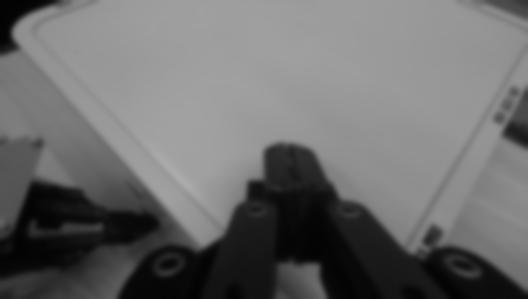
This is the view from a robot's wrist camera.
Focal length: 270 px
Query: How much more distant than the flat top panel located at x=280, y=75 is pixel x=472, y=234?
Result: approx. 5.2 inches
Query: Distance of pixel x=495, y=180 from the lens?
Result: approx. 12.5 inches
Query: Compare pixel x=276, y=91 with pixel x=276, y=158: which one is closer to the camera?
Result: pixel x=276, y=158
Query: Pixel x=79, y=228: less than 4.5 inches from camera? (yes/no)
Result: no
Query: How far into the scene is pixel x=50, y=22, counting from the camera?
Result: approx. 6.4 inches
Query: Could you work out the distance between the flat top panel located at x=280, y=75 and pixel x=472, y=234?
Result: approx. 10.9 inches
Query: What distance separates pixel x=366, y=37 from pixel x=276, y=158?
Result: approx. 5.0 inches
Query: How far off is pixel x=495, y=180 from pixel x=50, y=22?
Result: approx. 17.5 inches
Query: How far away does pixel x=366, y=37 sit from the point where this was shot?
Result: approx. 6.8 inches
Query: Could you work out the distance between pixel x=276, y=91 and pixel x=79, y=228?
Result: approx. 9.6 inches
